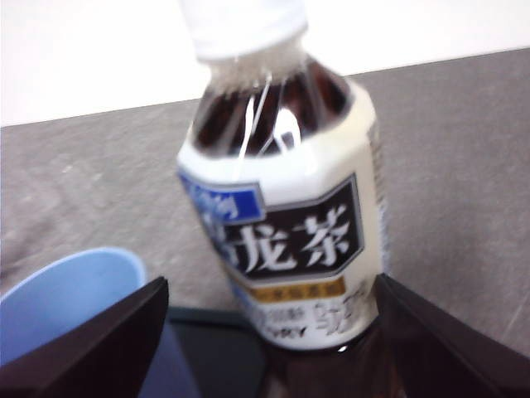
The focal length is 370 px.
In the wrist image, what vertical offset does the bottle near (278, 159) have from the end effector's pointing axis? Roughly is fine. up by 48 millimeters
